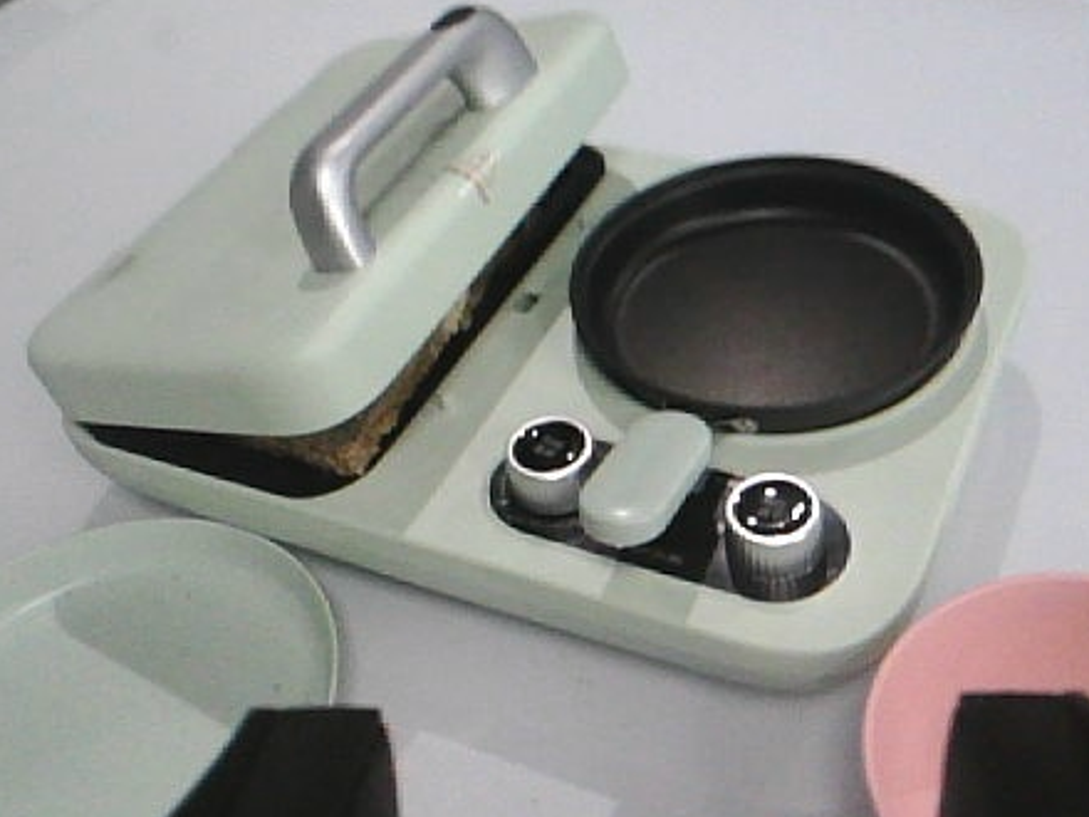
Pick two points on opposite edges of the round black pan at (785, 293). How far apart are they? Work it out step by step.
True size ≈ 15.9 cm
Edges: (572, 294), (978, 294)
Size in pixels = 978 − 572 = 406 px
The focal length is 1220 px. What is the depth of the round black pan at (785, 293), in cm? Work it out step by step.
Depth = focal length × true size ÷ size in pixels = 1220 × 15.9 ÷ 406 = 47.8 cm
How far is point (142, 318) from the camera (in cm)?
45.5
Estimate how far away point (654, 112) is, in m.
0.723
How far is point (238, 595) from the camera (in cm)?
49.3
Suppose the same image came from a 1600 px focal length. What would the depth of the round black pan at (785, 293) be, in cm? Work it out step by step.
Depth = focal length × true size ÷ size in pixels = 1600 × 15.9 ÷ 406 = 62.7 cm
